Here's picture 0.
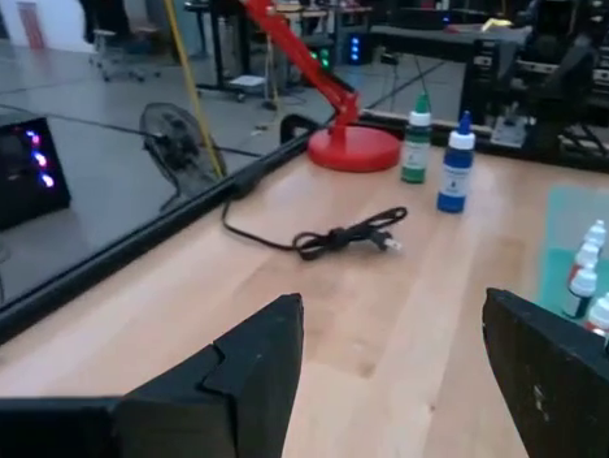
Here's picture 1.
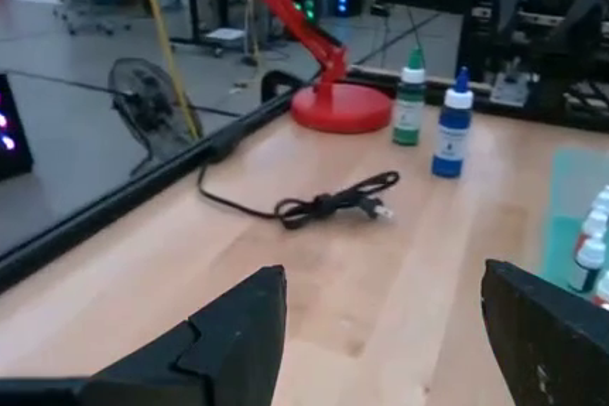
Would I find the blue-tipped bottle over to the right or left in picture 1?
right
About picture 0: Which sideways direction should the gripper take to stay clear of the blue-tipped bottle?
left
